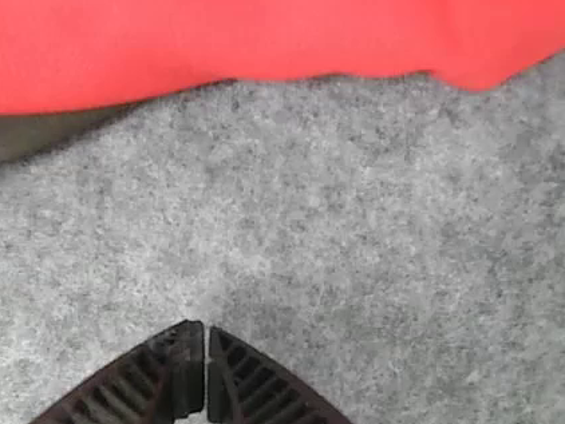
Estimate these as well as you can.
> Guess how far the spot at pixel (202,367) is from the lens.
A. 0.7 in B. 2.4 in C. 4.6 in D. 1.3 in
C
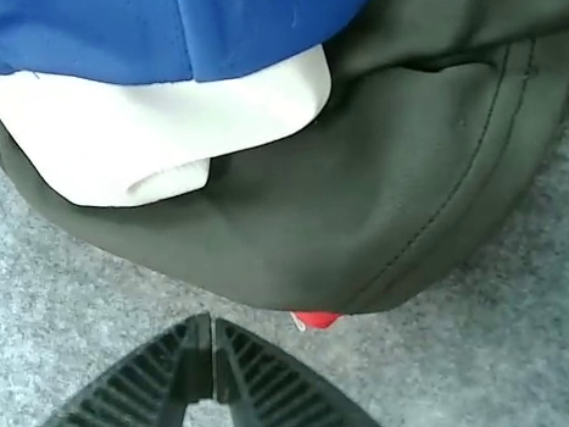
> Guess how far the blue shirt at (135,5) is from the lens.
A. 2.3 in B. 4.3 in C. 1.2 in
B
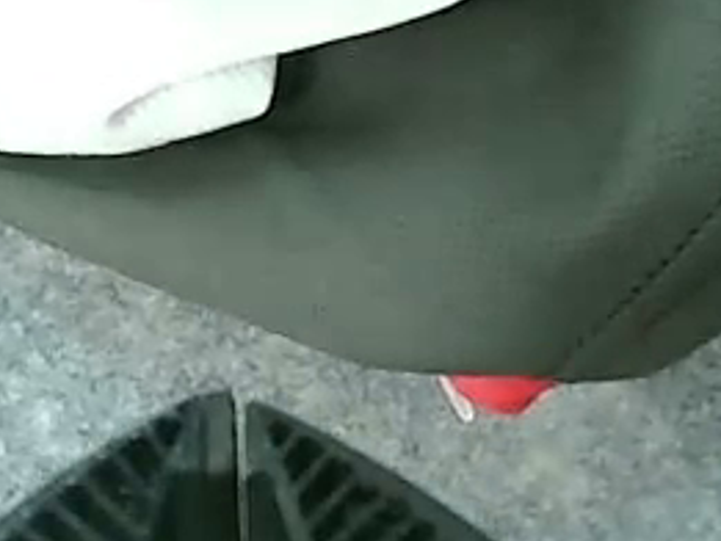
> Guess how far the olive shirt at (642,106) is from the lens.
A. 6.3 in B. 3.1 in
A
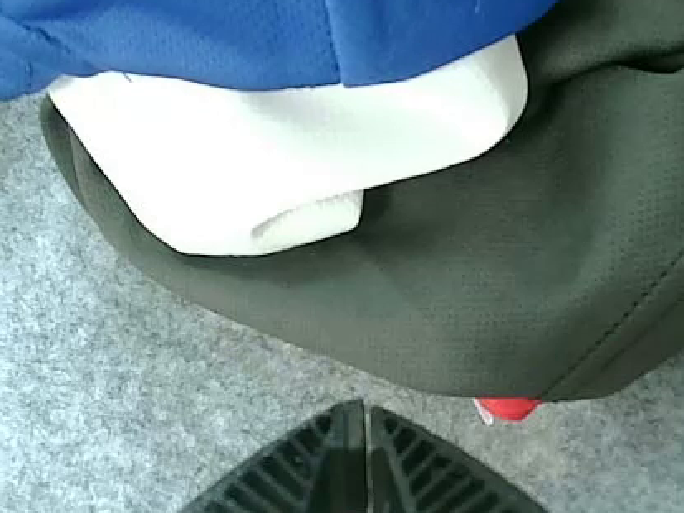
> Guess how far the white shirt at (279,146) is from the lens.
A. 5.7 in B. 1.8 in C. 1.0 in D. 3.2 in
A
